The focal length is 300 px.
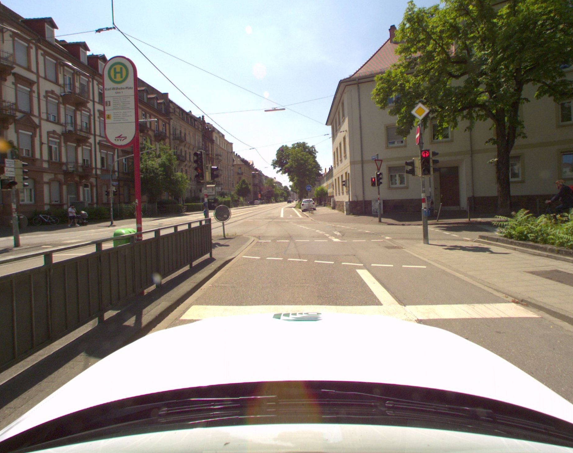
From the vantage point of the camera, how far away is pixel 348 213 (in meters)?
23.7

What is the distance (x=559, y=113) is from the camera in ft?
53.5

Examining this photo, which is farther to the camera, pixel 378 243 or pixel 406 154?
pixel 406 154

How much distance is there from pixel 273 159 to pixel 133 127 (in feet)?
189

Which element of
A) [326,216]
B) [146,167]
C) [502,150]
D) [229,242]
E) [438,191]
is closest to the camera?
[229,242]

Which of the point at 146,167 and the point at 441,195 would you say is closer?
the point at 441,195

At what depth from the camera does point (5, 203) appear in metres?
22.8

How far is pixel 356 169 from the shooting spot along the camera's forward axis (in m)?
22.7

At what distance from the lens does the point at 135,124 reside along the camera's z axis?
4.53 m

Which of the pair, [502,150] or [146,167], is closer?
[502,150]

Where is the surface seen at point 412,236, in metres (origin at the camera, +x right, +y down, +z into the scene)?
(4.88, 0.36, 11.46)

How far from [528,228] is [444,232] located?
416 cm

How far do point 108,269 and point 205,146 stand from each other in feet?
231

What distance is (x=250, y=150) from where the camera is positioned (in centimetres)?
2409

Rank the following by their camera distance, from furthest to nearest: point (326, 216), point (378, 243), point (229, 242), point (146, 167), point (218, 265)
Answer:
point (146, 167)
point (326, 216)
point (229, 242)
point (378, 243)
point (218, 265)

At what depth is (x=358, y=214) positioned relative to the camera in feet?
74.5

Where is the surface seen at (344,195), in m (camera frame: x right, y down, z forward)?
(5.29, -2.81, 26.84)

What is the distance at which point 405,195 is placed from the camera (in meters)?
21.5

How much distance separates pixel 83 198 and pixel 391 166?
2991 cm

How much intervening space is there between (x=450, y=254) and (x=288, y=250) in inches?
173

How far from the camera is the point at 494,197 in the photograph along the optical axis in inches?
735

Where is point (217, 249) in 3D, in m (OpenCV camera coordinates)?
(-2.12, 0.67, 9.36)

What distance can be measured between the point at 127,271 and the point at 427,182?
2081 centimetres
